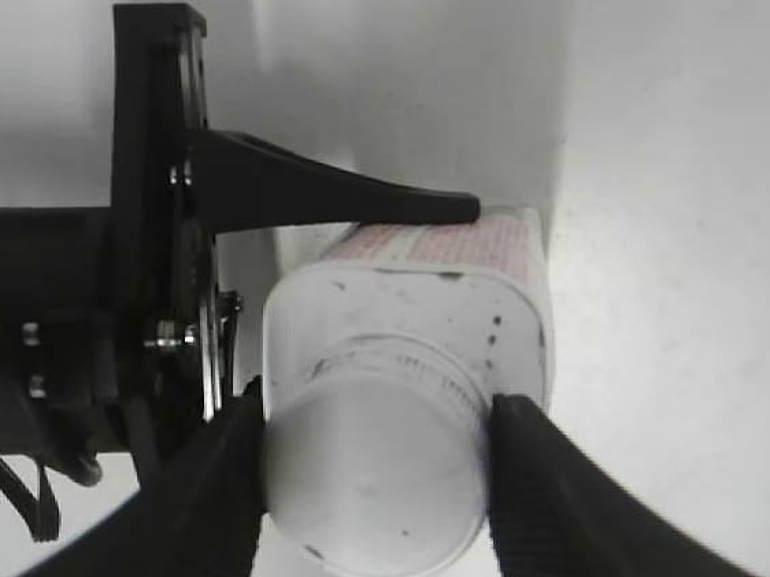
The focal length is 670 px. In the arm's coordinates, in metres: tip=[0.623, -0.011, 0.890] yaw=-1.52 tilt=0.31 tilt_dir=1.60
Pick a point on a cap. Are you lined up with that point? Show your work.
Cap: pixel (374, 465)
Spot straight below the gripper: (379, 445)
Error right in the image ~ 0.003 m
Error up in the image ~ 0.008 m, after correcting for the viewing angle (in raw pixels, the point is below the landing spot)
Image right, in the arm's axes = (cos(yaw), sin(yaw)) = (cos(-1.52), sin(-1.52)) = (0.051, -0.999)
Image up, in the arm's axes = (-sin(yaw), cos(yaw)) = (0.999, 0.051)
Move = error right * image right + error up * image up = 0.003 * (0.051, -0.999) + 0.008 * (0.999, 0.051) = (0.008, -0.003) m
Target = tip + move = (0.623, -0.011) + (0.008, -0.003) = (0.631, -0.014) m
Distance to move = sqrt(0.008**2 + (-0.003)**2) = 0.009 m
Lined up (within 0.02 m)? 0.009 < 0.02, so yes
